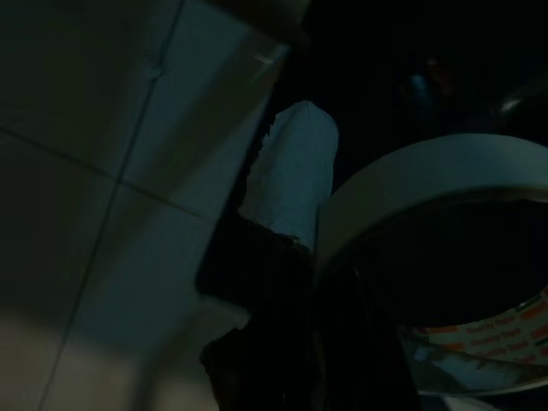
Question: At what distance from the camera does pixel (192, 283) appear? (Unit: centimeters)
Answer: Looks like 68.9 centimeters.

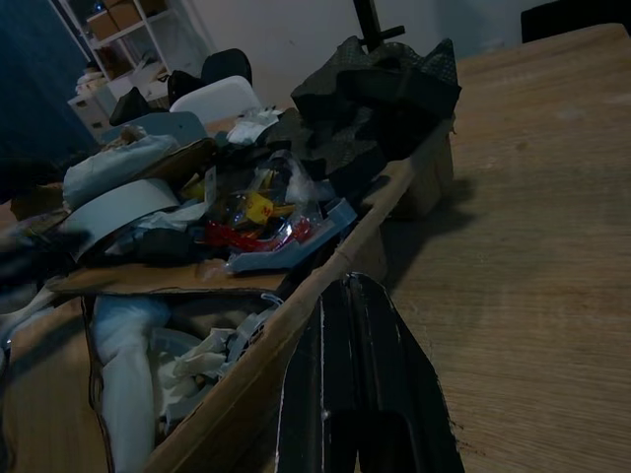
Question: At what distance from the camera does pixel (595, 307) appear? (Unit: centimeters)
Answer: Looks like 18.5 centimeters.

